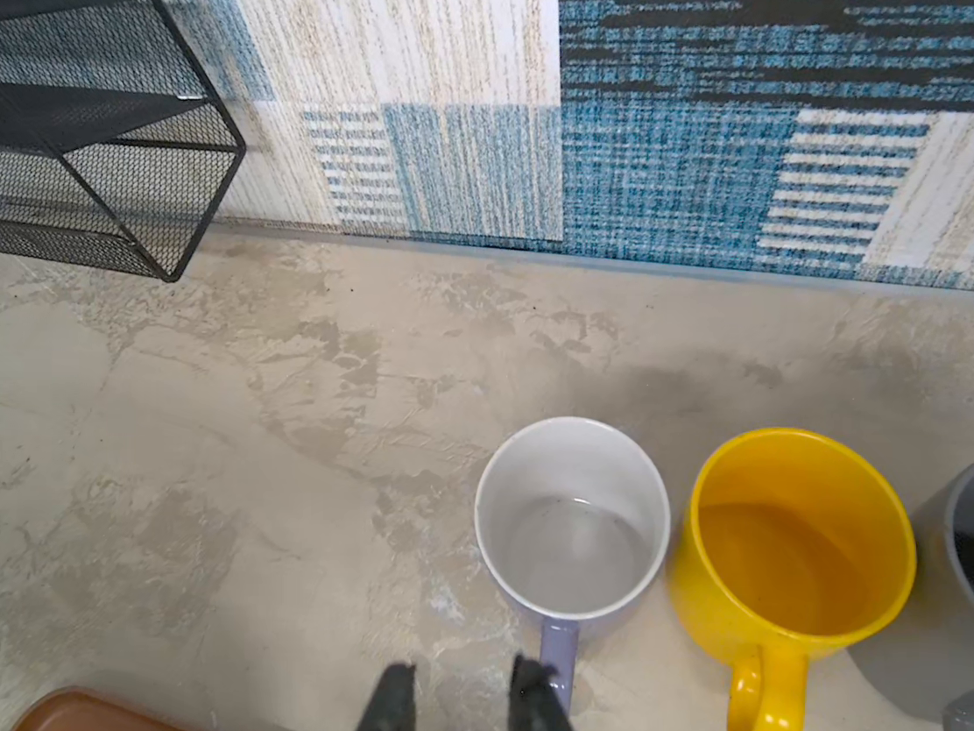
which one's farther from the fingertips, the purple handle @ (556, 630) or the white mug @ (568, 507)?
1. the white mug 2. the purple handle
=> 1.
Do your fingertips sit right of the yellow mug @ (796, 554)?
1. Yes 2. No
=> 2.
